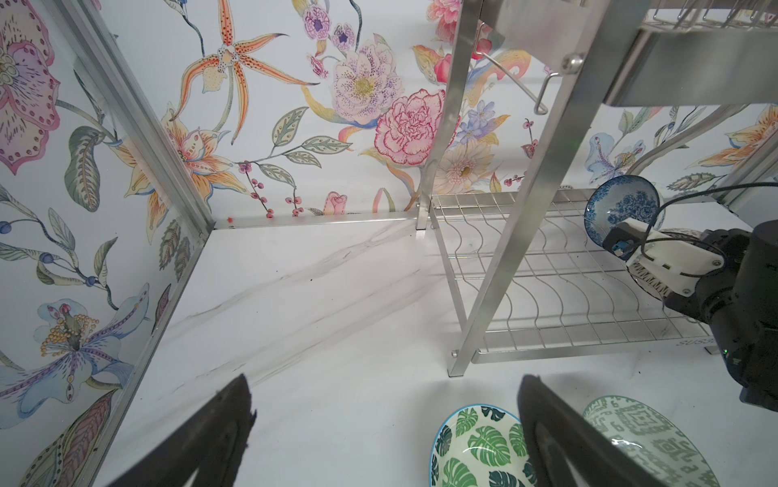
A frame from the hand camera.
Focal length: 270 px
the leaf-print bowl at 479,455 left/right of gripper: Right.
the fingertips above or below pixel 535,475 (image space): Above.
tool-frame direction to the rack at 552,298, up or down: Down.
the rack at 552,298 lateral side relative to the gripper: Right.
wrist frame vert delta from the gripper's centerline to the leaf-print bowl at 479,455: Down: 250mm.
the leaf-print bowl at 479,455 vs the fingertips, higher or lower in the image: Lower.
